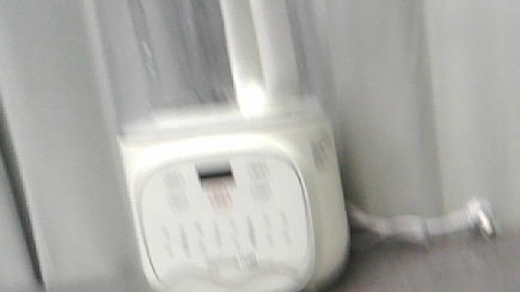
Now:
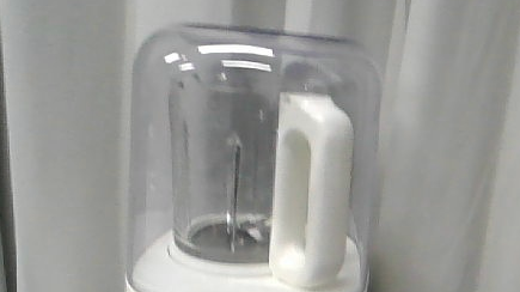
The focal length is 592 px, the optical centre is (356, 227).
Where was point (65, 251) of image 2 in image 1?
[68, 182]
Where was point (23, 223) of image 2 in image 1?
[26, 162]
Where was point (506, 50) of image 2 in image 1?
out of view
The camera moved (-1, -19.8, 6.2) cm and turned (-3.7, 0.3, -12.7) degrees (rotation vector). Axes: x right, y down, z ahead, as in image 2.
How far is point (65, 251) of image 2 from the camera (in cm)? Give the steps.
Match in image 1: (68, 182)
Lens distortion: small
With the camera's turn undone = (68, 182) rotated by (3.7, -0.3, 12.7) degrees = (83, 80)
Disparity in y = 80 - 251 = -171 px
Pixels from centre = 80 - 227 = -147 px
Depth = (focal length * move down - pixels from centre * move ahead) / disparity = (592 * (-19.8) - (-147) * 6.2) / (-171) = (-11721.6 - (-911.4)) / (-171) = -10810.2 / (-171) = 63.2 cm
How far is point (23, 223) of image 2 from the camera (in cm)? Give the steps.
Match in image 1: (26, 162)
Lens distortion: small
With the camera's turn undone = (26, 162) rotated by (3.7, -0.3, 12.7) degrees = (45, 50)
Disparity in y = 50 - 223 = -173 px
Pixels from centre = 50 - 227 = -177 px
Depth = (focal length * move down - pixels from centre * move ahead) / disparity = (592 * (-19.8) - (-177) * 6.2) / (-173) = (-11721.6 - (-1097.4)) / (-173) = -10624.2 / (-173) = 61.4 cm
